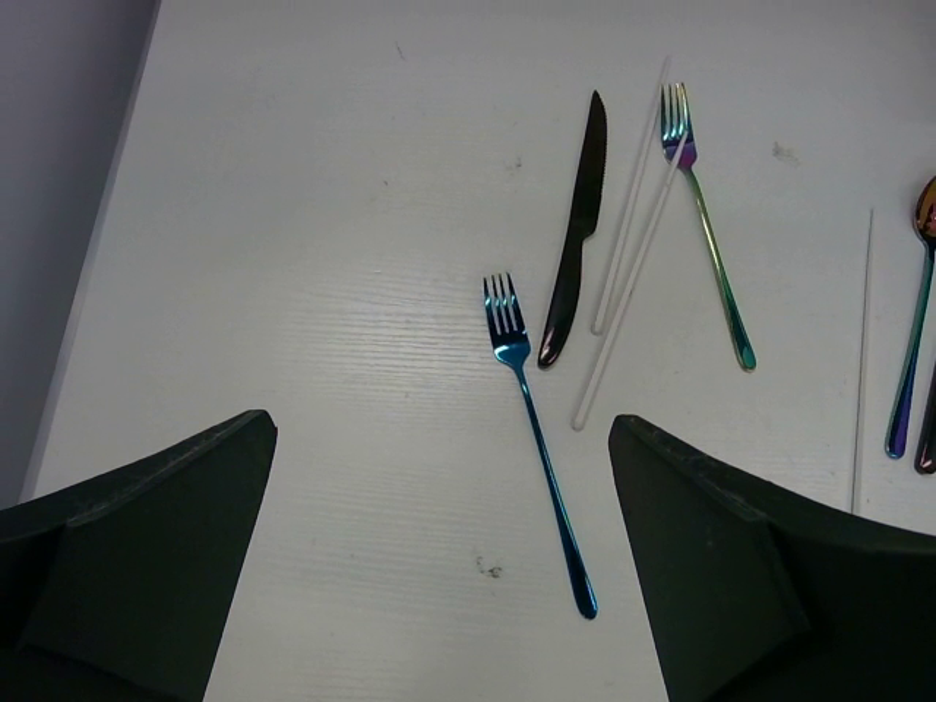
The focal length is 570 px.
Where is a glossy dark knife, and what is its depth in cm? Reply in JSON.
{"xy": [587, 198], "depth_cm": 39.5}
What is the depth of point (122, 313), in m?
0.38
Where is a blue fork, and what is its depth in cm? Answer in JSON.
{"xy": [502, 306], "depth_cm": 37.4}
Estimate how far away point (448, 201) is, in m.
0.40
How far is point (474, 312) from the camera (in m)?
0.38
